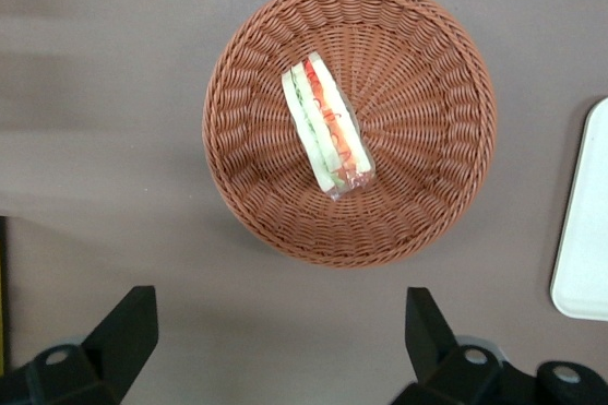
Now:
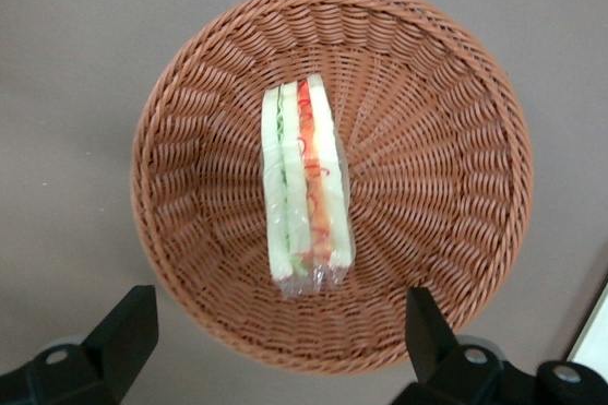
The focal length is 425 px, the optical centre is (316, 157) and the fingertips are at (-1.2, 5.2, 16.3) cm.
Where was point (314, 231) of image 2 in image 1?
[341, 155]
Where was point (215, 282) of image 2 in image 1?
[286, 222]
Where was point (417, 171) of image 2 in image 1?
[408, 101]
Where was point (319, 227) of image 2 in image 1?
[343, 151]
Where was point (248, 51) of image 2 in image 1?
[261, 51]
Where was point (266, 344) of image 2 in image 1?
[334, 254]
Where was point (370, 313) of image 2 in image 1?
[404, 215]
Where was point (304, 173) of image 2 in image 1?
[324, 120]
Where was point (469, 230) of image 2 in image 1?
[459, 132]
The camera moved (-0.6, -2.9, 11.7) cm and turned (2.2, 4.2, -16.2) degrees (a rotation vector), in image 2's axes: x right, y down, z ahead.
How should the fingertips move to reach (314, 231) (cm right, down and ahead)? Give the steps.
In image 1: (341, 155)
Lens distortion: small
Without the rotation = (341, 155) rotated by (-2.2, -4.2, 16.2) degrees = (308, 174)
Parallax in y = 174 - 231 = -57 px
Pixels from centre = 174 - 157 = 17 px
Depth = (focal length · move down - pixels from centre · move ahead) / parallax = (425 · (-2.9) - 17 · 11.7) / (-57) = (-1232.5 - 198.9) / (-57) = -1431.4 / (-57) = 25.1 cm
Right of the camera = (x - centre x) · depth / focal length = (314 - 316) · 25.1 / 425 = -0.1 cm
Down from the camera = (y - centre y) · depth / focal length = (231 - 157) · 25.1 / 425 = 4.4 cm
Offset = (right, down, depth) - fingertips = (-0.1, 4.4, 25.1) - (-1.2, 5.2, 16.3) = (1.1, -0.8, 8.8) cm
Would the fingertips close on that exact spot? no
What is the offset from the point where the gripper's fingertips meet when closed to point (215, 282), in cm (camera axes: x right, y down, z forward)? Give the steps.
In image 1: (286, 222)
Lens distortion: small
Without the rotation = (286, 222) rotated by (-2.2, -4.2, 16.2) degrees = (235, 224)
Parallax in y = 224 - 282 = -58 px
Pixels from centre = 224 - 157 = 67 px
Depth = (focal length · move down - pixels from centre · move ahead) / parallax = (425 · (-2.9) - 67 · 11.7) / (-58) = (-1232.5 - 783.9) / (-58) = -2016.4 / (-58) = 34.8 cm
Right of the camera = (x - centre x) · depth / focal length = (215 - 316) · 34.8 / 425 = -8.3 cm
Down from the camera = (y - centre y) · depth / focal length = (282 - 157) · 34.8 / 425 = 10.2 cm
Offset = (right, down, depth) - fingertips = (-8.3, 10.2, 34.8) - (-1.2, 5.2, 16.3) = (-7.1, 5.0, 18.5) cm
Would the fingertips close on that exact spot? no
